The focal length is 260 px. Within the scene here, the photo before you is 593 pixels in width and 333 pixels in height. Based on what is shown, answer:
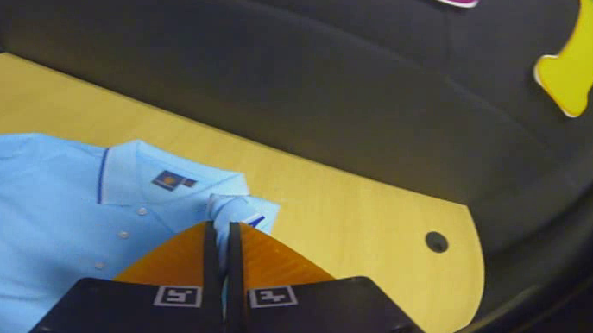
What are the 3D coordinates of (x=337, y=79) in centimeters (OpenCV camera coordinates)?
(5.4, -11.4, 29.7)

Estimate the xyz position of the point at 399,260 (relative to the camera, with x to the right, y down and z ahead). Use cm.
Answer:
(17.7, 17.3, 35.7)

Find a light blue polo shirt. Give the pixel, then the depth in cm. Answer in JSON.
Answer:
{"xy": [29, 229], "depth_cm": 13.7}

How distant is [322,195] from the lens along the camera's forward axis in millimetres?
405

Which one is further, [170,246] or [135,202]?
[135,202]

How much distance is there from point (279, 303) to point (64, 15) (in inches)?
19.05

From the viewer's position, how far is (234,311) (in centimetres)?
6.9

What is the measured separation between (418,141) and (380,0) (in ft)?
0.770

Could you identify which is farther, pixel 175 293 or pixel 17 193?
pixel 17 193

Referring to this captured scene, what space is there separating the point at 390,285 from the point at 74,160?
45.6 centimetres

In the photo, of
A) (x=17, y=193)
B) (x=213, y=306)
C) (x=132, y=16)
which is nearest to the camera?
(x=213, y=306)

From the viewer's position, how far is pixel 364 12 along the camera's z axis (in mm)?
218

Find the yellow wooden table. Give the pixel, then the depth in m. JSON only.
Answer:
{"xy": [357, 213], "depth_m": 0.410}

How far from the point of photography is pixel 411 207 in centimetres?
49.2

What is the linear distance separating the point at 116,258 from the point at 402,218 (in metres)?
0.453

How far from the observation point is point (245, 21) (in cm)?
24.0

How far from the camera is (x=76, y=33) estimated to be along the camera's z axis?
0.243m

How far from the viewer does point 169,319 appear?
0.176ft

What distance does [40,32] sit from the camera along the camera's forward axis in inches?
8.98
